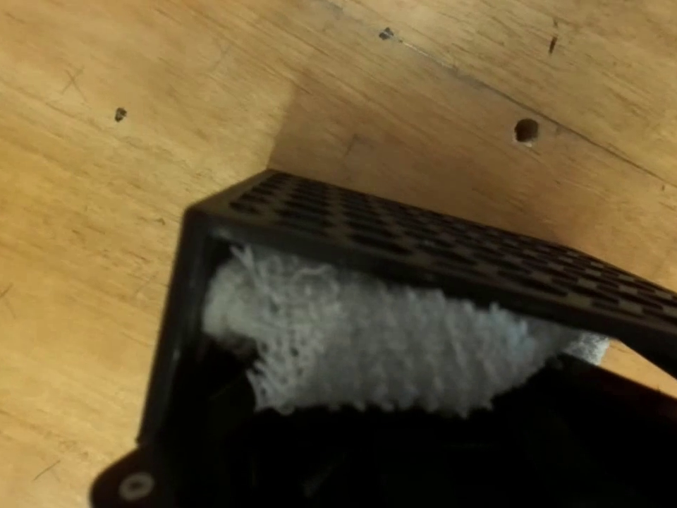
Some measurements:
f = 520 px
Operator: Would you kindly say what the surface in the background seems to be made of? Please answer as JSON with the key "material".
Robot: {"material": "wood"}
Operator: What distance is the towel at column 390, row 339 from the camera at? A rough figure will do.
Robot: The camera is 10 cm from the towel at column 390, row 339.
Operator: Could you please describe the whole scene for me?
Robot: A black container with a perforated side sits against a light brown surface with scattered marks. Tucked inside it is a whitish, textured piece of material with a looped, knitted look. The picture is slightly blurry, and the lower part of the container is in deep shadow.
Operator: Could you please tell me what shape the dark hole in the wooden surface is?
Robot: The hole in the wooden surface is round.
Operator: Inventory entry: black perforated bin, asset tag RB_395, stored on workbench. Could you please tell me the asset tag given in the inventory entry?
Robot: RB_395
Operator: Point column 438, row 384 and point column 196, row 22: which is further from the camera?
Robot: point column 196, row 22
